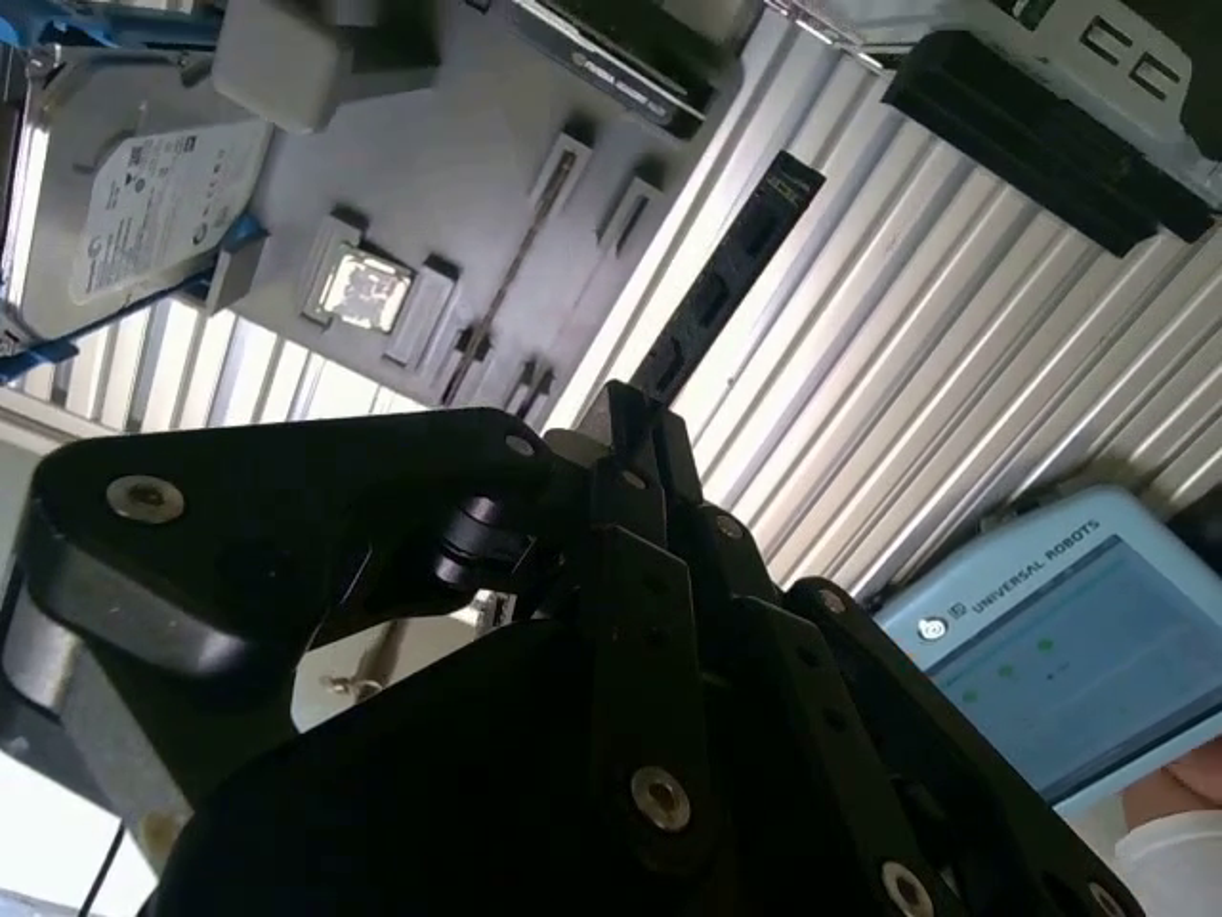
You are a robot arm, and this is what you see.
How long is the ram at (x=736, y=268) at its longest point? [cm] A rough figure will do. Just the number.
5
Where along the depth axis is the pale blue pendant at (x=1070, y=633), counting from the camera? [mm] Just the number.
433
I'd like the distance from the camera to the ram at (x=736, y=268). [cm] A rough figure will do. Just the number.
14
